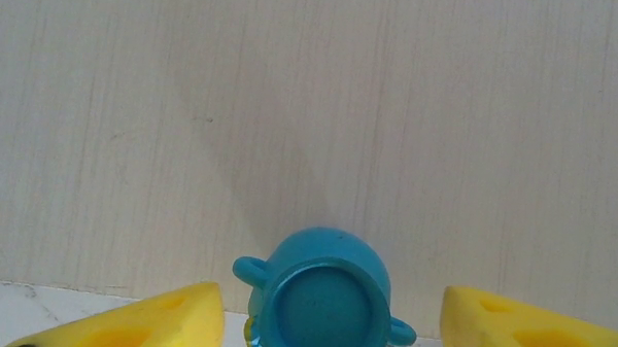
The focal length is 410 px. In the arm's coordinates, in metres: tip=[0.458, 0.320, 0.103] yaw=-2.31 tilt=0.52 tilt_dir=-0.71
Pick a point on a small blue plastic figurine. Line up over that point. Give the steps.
Small blue plastic figurine: at (321, 322)
Going straight down, the gripper lands at: (332, 302)
Error right in the picture ~ -0.001 m
Error up in the picture ~ 0.003 m
Picture right, in the arm's axes = (cos(yaw), sin(yaw)) = (cos(-2.31), sin(-2.31)) = (-0.674, -0.739)
Picture up, in the arm's axes = (-sin(yaw), cos(yaw)) = (0.739, -0.674)
Move = error right * picture right + error up * picture up = -0.001 * (-0.674, -0.739) + 0.003 * (0.739, -0.674) = (0.003, -0.001) m
Target = tip + move = (0.458, 0.320) + (0.003, -0.001) = (0.461, 0.319) m
Distance to move = sqrt(0.003**2 + (-0.001)**2) = 0.003 m
Lined up before moving (within 0.02 m)? 0.003 < 0.02, so yes
